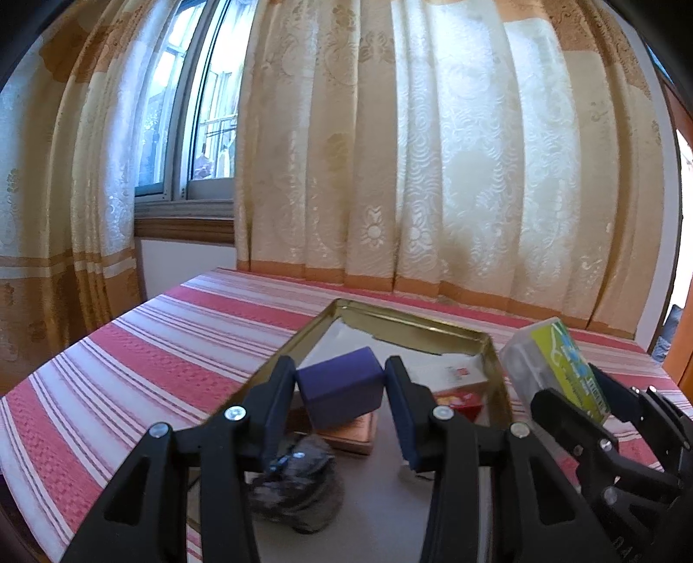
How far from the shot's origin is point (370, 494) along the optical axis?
0.141m

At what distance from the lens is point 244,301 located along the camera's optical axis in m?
0.417

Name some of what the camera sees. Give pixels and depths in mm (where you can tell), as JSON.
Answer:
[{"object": "window", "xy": [195, 108]}, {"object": "copper plate", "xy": [351, 433], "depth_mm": 175}, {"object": "red-and-white striped tablecloth", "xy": [173, 346], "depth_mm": 274}, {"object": "red-and-white box", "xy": [467, 403], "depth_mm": 188}, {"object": "gold tray", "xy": [415, 331], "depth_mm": 314}, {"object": "purple block", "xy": [341, 387], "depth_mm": 109}]

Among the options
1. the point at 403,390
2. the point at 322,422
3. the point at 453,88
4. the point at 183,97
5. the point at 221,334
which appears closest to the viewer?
the point at 403,390

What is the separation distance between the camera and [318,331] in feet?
0.967

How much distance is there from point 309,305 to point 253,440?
0.365m

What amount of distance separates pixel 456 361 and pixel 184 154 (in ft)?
2.852

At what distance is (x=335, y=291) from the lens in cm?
49.8

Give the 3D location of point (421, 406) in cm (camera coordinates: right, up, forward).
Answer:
(2.8, -3.8, 8.2)

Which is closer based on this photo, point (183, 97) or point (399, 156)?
point (399, 156)

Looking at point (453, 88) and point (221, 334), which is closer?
point (221, 334)

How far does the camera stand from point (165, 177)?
0.634 metres

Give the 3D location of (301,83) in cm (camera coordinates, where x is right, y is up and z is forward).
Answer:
(-6.9, 39.2, 36.9)

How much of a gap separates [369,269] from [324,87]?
1.192 feet

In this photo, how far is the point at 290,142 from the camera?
424mm

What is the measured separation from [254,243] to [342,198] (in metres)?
0.213

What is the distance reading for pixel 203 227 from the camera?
60.2 cm

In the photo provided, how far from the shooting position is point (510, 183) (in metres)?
0.365
